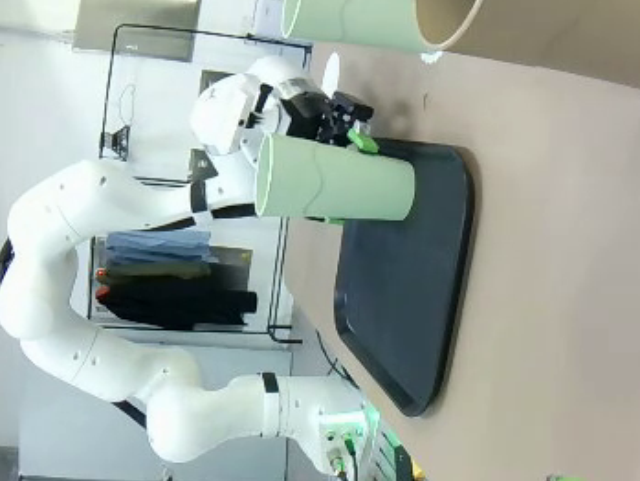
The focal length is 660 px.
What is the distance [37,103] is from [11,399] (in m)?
2.15

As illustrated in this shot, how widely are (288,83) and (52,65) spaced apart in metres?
4.11

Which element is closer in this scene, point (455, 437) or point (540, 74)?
point (540, 74)

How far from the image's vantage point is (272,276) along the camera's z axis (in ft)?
15.52

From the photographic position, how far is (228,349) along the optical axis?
15.454 ft

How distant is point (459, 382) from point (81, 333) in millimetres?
682

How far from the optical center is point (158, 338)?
4.63 m

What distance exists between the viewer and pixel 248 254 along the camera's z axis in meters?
4.67

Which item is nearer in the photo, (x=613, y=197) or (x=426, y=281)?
(x=613, y=197)

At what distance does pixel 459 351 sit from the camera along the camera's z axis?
1.883 feet

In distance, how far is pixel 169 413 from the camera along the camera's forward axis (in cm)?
104.6

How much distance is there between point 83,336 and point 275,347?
382.9 centimetres

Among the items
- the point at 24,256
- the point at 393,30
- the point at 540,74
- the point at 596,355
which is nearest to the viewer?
the point at 596,355

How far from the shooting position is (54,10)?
14.067ft

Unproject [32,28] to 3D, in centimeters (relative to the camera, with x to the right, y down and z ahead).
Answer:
(-201.6, -152.5, 426.2)

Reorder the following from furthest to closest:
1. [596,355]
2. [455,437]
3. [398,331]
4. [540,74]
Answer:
1. [398,331]
2. [455,437]
3. [540,74]
4. [596,355]

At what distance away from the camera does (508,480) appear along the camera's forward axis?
18.39 inches

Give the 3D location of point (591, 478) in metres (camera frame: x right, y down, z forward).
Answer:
(0.172, 0.148, 0.379)

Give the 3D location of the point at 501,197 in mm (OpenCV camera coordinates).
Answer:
(147, -37, 531)

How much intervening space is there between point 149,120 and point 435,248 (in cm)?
419.5

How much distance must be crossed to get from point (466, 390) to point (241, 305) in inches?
163.32

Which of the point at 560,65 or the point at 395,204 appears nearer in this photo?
the point at 560,65

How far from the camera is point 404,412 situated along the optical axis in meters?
0.63
